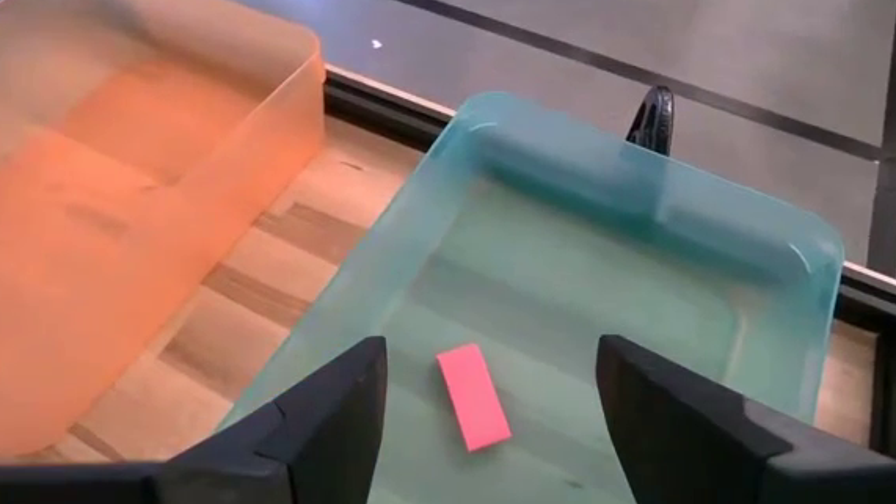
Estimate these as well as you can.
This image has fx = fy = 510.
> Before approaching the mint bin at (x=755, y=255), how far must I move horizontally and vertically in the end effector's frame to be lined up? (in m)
It's 0.146 metres to the right and 0.029 metres down in the gripper's frame.
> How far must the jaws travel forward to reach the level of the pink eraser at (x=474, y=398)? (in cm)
10.9 centimetres in the pointing direction.
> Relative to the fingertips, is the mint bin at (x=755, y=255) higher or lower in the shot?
The mint bin at (x=755, y=255) is higher in the shot.
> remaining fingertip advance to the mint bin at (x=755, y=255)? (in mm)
151 millimetres.
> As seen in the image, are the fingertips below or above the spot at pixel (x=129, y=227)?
In the image, the fingertips are below the spot at pixel (x=129, y=227).
